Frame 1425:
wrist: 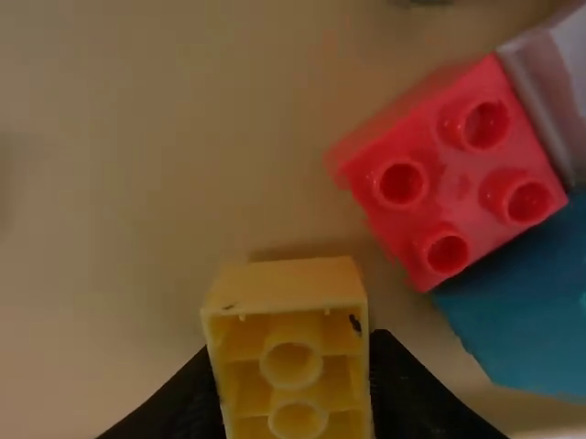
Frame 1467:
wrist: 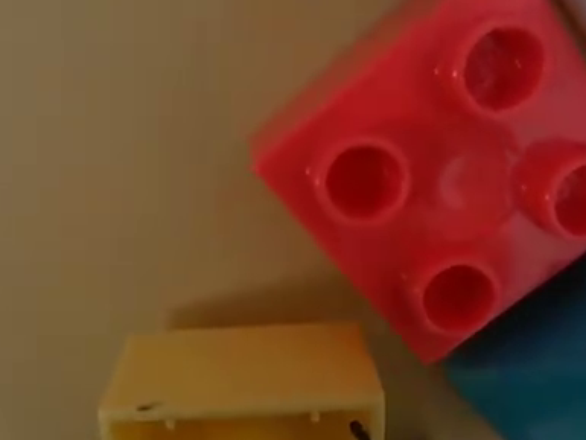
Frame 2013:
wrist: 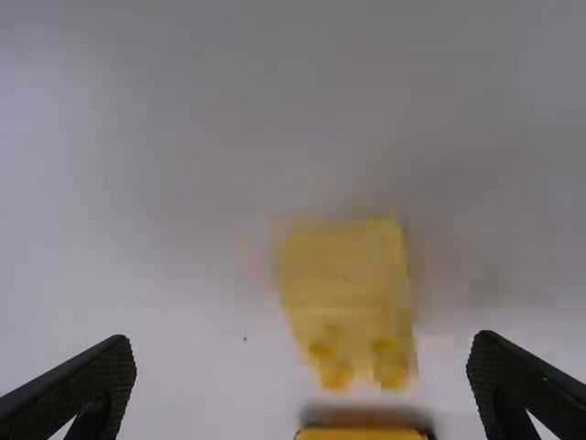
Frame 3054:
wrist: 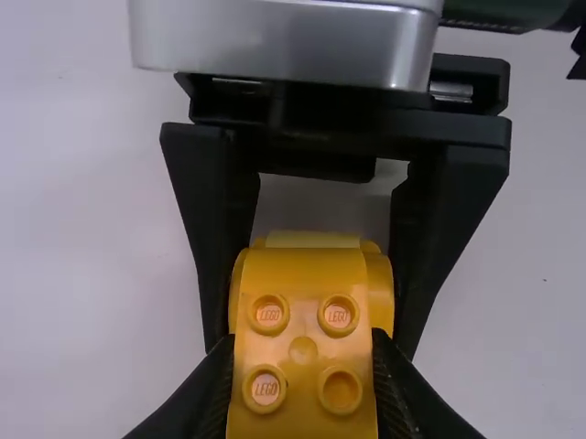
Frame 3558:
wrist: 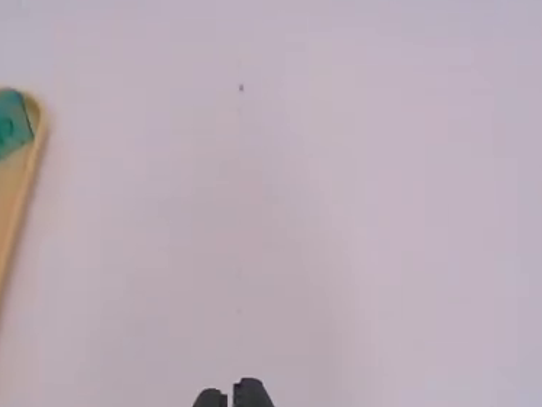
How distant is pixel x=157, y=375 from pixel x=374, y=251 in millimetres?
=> Approximately 119 millimeters.
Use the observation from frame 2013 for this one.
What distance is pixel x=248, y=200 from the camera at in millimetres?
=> The depth is 100 millimeters.
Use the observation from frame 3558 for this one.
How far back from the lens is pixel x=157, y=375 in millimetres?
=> That's 229 millimeters.
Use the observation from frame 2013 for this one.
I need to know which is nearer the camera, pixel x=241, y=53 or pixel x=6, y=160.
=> Closer: pixel x=241, y=53
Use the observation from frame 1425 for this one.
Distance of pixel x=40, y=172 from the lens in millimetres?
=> 83 millimeters.
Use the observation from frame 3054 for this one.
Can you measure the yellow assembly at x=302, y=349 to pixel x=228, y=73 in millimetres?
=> About 59 millimeters.
